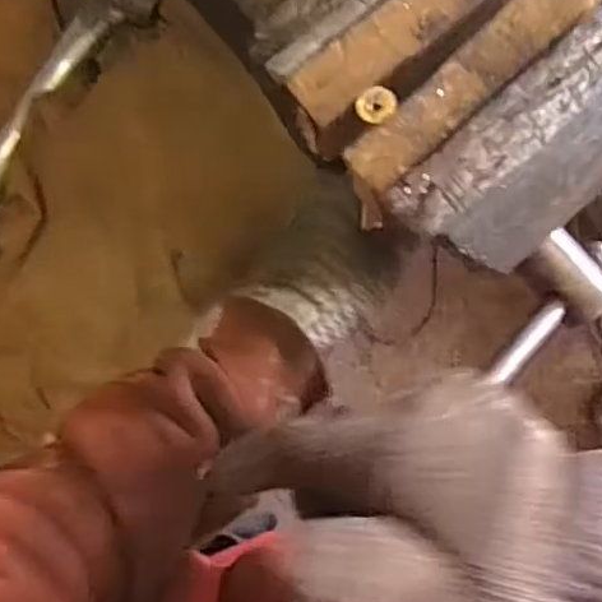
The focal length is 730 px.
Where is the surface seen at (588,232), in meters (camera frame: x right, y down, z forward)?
(0.499, -0.118, 1.227)

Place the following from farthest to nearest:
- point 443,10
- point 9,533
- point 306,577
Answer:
point 9,533
point 443,10
point 306,577

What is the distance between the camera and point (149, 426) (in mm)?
356

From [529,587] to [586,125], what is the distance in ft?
0.581

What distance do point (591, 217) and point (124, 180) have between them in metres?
0.983

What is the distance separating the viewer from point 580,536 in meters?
0.276

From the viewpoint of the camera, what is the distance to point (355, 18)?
0.285 m

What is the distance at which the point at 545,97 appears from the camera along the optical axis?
27.6cm

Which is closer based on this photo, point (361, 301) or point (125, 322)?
point (361, 301)

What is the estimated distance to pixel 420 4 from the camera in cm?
28.6

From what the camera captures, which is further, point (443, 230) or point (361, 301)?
point (361, 301)

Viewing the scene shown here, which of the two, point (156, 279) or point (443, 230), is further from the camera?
point (156, 279)

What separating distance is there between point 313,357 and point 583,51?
20.0cm

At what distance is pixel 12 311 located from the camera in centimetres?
46.7

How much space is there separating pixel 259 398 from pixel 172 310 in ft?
0.369

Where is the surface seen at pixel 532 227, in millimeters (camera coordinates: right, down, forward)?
(99, -31, 305)

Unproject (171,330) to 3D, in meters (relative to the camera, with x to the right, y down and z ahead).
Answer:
(-0.080, 0.018, 0.469)

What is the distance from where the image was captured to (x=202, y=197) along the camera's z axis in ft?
1.514

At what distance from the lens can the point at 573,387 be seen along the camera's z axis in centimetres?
126.8

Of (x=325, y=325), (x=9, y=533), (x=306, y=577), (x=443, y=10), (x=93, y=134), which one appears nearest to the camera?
(x=306, y=577)

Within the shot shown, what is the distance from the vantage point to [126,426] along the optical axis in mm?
355

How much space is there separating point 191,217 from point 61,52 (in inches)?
5.51
